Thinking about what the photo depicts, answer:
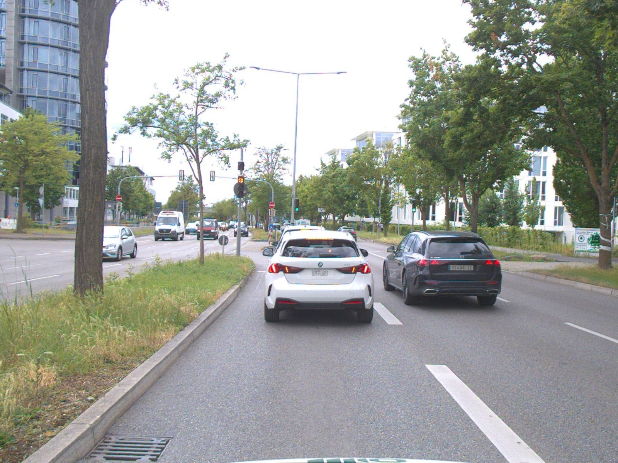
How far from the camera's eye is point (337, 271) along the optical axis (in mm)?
9748

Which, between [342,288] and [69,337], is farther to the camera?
[342,288]

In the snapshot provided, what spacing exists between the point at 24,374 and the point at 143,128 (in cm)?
1437

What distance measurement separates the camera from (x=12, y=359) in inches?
234

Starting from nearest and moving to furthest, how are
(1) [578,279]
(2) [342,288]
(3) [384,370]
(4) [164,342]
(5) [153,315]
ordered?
(3) [384,370]
(4) [164,342]
(5) [153,315]
(2) [342,288]
(1) [578,279]

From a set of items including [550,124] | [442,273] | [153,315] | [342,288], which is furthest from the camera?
[550,124]

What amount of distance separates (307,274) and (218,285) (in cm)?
455

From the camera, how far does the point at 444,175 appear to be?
41329 mm

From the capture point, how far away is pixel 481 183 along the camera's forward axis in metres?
36.0

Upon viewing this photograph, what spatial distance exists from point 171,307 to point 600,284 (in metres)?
11.9

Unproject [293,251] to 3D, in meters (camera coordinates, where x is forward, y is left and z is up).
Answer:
(9.84, 0.24, -0.30)

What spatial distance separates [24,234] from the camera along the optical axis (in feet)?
177

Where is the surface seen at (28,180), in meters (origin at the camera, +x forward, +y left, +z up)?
(57.83, 25.73, 4.44)

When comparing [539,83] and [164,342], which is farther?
[539,83]

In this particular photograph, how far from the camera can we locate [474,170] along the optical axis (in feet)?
112

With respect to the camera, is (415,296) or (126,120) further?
(126,120)

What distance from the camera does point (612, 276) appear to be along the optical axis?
1684 centimetres

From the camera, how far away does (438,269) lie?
11.3m

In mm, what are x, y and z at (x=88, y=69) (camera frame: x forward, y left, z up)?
(9466, 3326, 2327)

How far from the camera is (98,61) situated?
31.1ft

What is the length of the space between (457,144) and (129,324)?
1713cm

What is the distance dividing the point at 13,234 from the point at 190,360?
5099cm

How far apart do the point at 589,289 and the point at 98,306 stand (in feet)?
42.3
